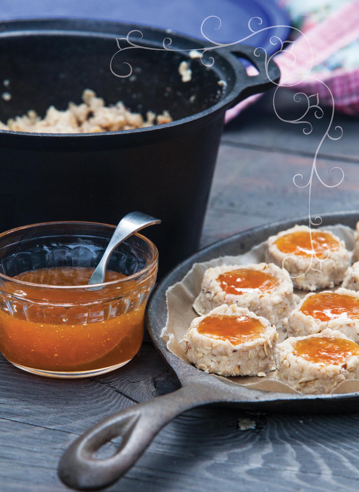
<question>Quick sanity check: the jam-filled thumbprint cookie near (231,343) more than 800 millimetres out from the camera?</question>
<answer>no</answer>
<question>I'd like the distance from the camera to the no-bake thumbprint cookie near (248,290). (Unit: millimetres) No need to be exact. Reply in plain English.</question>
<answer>Around 525 millimetres.</answer>
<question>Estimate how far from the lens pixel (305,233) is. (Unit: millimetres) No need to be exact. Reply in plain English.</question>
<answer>Looks like 588 millimetres.</answer>
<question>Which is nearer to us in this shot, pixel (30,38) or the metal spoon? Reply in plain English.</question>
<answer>The metal spoon.</answer>
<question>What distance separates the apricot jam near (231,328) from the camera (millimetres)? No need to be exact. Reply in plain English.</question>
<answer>The camera is 482 millimetres from the apricot jam near (231,328).</answer>
